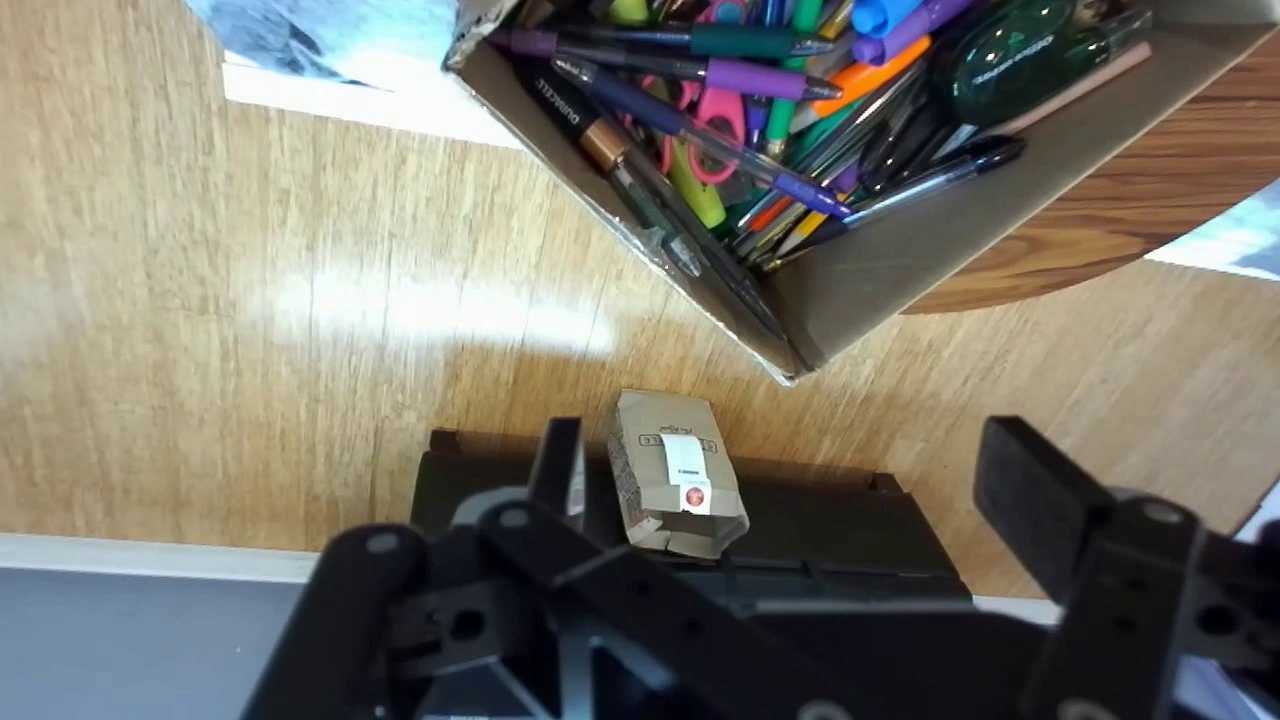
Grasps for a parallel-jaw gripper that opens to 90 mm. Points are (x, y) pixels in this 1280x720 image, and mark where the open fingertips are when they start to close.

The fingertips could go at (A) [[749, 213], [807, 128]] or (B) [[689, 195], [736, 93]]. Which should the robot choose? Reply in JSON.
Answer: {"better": "A", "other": "slips"}

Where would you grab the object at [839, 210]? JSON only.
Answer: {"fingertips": [[752, 201], [792, 137]]}

